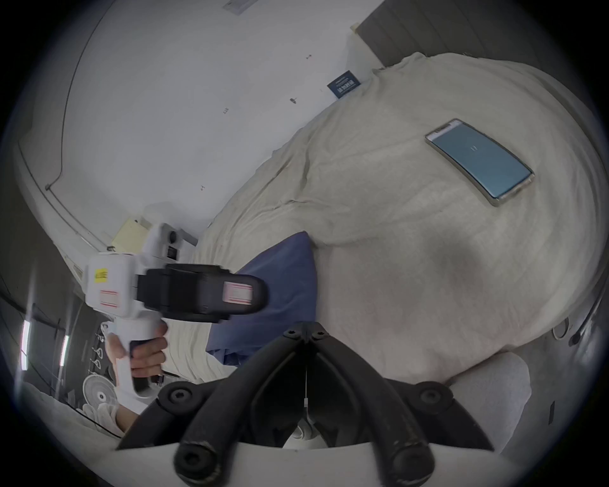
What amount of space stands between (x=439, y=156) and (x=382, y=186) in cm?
9.7

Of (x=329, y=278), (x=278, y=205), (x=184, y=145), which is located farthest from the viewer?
(x=184, y=145)

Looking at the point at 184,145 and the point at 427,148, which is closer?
the point at 427,148

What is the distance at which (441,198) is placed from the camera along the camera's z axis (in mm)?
160

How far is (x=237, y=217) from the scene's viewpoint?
0.668 m

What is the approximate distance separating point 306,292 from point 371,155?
10.22 inches

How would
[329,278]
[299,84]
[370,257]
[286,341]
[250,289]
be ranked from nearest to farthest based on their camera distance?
[286,341] < [250,289] < [370,257] < [329,278] < [299,84]

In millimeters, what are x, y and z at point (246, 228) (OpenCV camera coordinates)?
(-185, -50, 554)

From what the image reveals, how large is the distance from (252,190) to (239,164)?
60.0 centimetres

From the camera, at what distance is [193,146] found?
104.3 centimetres

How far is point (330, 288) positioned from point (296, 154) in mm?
535

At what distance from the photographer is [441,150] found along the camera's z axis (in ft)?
0.580

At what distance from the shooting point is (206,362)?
341 millimetres

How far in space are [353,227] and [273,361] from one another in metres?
0.202

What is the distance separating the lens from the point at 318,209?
1.049ft

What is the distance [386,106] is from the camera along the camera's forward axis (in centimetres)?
32.4

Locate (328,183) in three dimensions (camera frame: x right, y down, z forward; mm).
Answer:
(48, -118, 338)

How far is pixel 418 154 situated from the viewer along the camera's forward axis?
21.1cm

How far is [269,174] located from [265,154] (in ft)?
1.857

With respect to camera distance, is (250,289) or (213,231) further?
(213,231)

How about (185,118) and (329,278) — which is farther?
(185,118)

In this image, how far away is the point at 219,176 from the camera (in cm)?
124.1

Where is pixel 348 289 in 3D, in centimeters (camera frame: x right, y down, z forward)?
(4.9, 5.2, 19.3)
